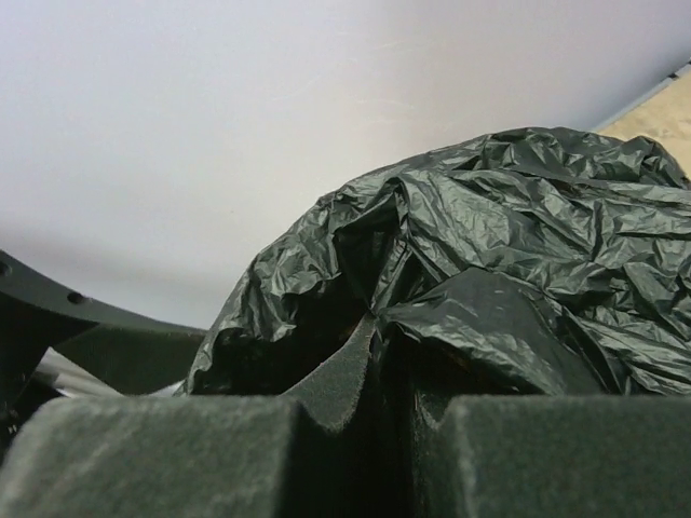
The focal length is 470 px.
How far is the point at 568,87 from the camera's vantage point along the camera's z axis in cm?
61.3

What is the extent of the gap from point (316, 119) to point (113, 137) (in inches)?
8.77

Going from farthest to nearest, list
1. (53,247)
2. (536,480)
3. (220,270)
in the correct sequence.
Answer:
(220,270) > (53,247) > (536,480)

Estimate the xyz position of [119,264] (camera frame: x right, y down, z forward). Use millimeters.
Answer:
(-299, 8, 657)

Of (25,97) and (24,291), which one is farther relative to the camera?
(25,97)

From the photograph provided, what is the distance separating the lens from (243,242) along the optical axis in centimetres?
67.7

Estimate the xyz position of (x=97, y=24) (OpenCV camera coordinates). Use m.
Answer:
(-0.229, -0.219, 0.462)

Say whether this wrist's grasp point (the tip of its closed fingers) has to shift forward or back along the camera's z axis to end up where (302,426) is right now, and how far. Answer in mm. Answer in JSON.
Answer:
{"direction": "back", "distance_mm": 108}

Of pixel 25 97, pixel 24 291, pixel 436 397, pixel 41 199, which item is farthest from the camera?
pixel 41 199

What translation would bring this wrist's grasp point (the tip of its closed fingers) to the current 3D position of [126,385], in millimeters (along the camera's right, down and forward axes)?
(-127, 38, 107)

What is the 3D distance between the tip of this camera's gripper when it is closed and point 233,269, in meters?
0.587

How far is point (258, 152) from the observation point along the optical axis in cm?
58.6

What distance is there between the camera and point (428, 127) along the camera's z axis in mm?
613

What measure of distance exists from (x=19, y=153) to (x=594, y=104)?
0.715 metres

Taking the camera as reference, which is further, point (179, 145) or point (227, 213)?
point (227, 213)

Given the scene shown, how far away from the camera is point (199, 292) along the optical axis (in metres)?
0.726

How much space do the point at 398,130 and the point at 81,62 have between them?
34.8 centimetres

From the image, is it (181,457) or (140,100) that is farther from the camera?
(140,100)

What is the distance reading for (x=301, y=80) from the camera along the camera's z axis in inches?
21.12

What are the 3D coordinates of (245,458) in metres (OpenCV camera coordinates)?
(-0.007, 0.013, 0.032)

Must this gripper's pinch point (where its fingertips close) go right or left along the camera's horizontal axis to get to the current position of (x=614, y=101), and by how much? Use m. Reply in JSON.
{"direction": "right", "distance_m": 0.377}

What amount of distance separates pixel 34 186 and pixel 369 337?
0.576 metres

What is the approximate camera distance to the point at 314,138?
1.934 feet

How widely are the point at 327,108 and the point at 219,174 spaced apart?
0.510ft

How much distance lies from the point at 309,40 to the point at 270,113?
0.308ft

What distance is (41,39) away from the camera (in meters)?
0.463

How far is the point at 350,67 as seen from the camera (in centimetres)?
53.7
